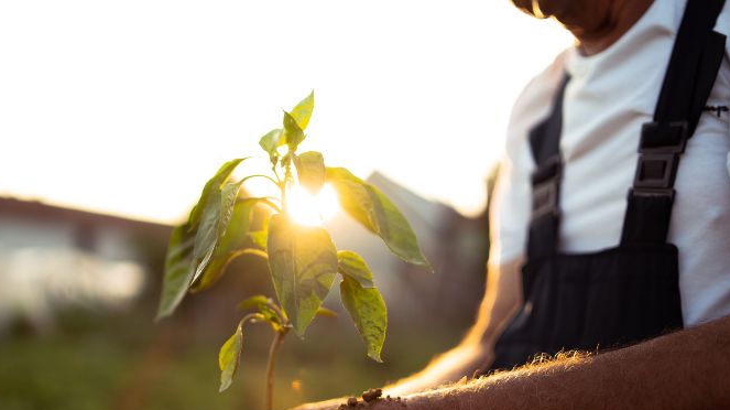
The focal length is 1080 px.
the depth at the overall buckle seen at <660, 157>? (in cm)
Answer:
~89.4 cm
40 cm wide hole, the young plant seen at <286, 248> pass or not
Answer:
Yes
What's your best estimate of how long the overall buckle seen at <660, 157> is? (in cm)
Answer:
~6.4 cm
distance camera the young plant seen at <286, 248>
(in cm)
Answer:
~85.4 cm
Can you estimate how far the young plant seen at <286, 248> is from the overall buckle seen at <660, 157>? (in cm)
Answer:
~32.2 cm
